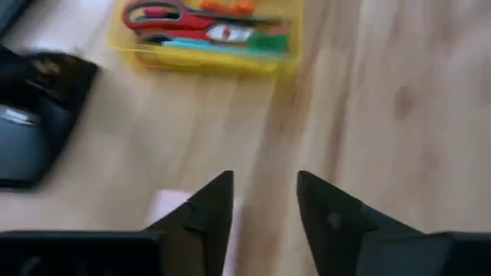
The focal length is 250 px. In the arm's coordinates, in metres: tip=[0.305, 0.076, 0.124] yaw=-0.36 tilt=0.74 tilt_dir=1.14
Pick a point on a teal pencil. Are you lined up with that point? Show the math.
Teal pencil: pixel (203, 46)
Spot straight below the gripper: (249, 215)
Offset right in the picture ≈ -0.052 m
Offset up in the picture ≈ 0.181 m
Picture right, in the arm's axes = (cos(yaw), sin(yaw)) = (cos(-0.36), sin(-0.36)) = (0.936, -0.352)
Picture up, in the arm's axes = (-sin(yaw), cos(yaw)) = (0.352, 0.936)
Move = offset right · picture right + offset up · picture up = -0.052 · (0.936, -0.352) + 0.181 · (0.352, 0.936) = (0.015, 0.188) m
Goal = tip + move = (0.305, 0.076) + (0.015, 0.188) = (0.320, 0.264) m
Length of the move = √(0.015² + 0.188²) = 0.189 m
Lined up (within 0.02 m)? 0.189 ≥ 0.02, so no
